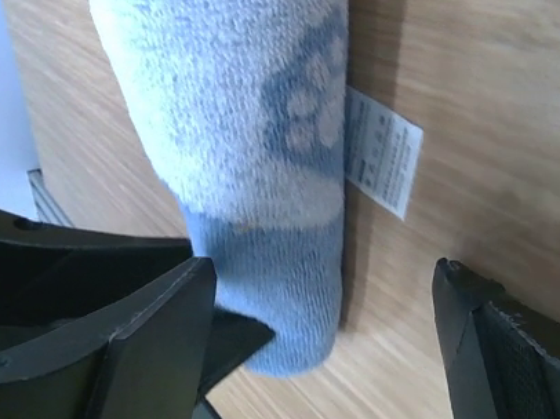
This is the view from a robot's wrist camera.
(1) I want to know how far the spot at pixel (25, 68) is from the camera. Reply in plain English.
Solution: The spot at pixel (25, 68) appears at a camera distance of 55.3 cm.
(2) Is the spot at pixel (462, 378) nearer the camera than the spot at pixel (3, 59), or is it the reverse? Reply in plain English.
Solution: In the comparison between the spot at pixel (462, 378) and the spot at pixel (3, 59), the closer to the camera is the spot at pixel (462, 378).
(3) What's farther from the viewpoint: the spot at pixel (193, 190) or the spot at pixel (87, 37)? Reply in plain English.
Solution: Given the spot at pixel (193, 190) and the spot at pixel (87, 37), the farther one from the lens is the spot at pixel (87, 37).
